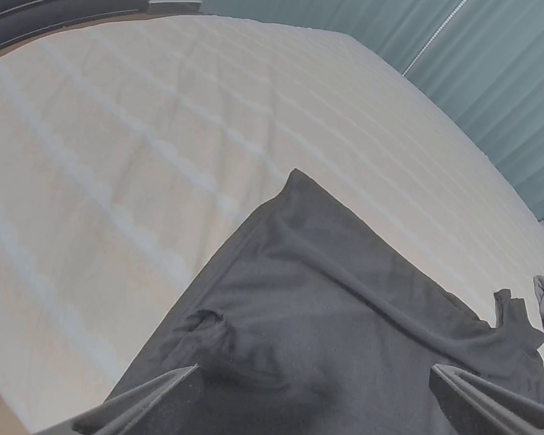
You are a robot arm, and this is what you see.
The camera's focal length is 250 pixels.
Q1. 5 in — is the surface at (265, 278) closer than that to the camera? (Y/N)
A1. N

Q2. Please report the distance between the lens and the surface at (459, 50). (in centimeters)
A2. About 98 cm

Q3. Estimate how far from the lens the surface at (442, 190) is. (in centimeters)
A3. About 43 cm

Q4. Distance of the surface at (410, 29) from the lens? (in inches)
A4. About 42 in

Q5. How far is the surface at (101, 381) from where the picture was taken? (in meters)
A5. About 0.12 m

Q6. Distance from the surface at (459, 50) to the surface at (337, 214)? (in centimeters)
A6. About 147 cm

